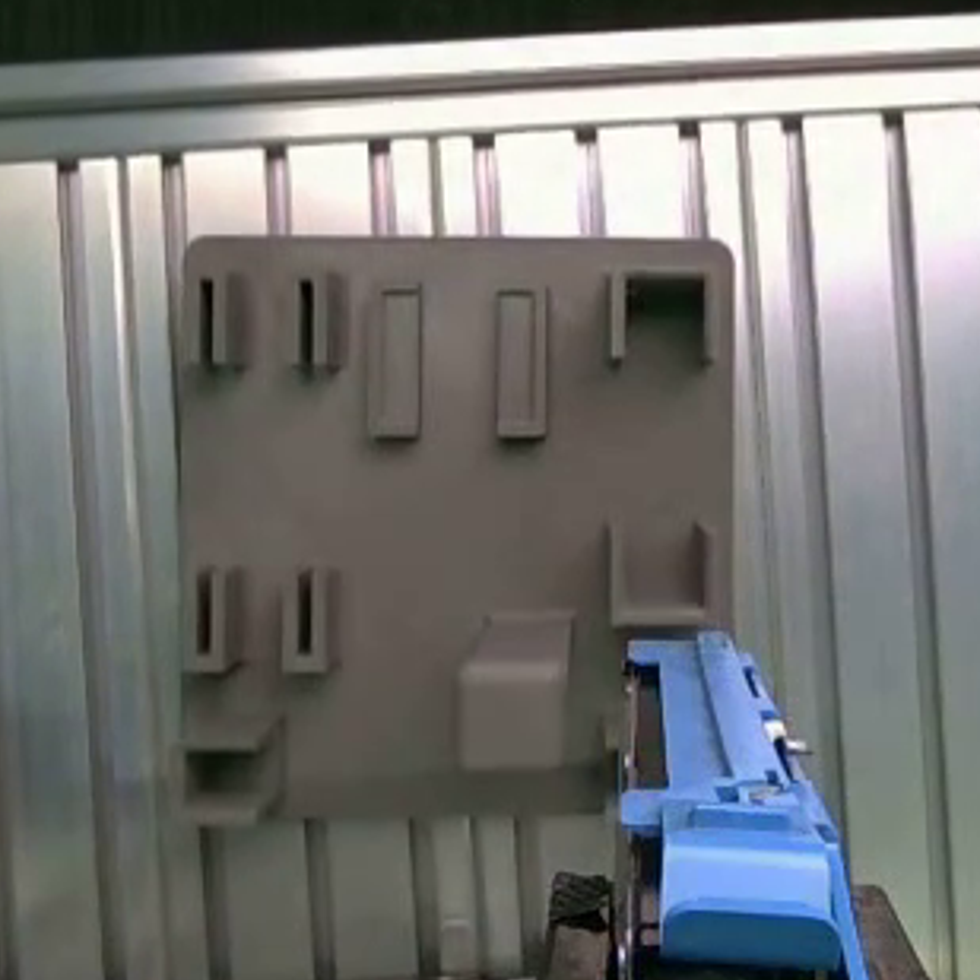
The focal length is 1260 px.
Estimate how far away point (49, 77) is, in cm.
47.0
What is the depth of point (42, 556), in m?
0.471
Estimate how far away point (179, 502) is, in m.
0.472
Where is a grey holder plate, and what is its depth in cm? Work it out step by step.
Location: (461, 518)
Endpoints: (456, 239), (456, 813)
Size in pixels = 813 - 239 = 574 px
Real size: about 21.5 cm
Depth = focal length * real size / size in pixels = 1260 * 21.5 / 574 = 47.2 cm
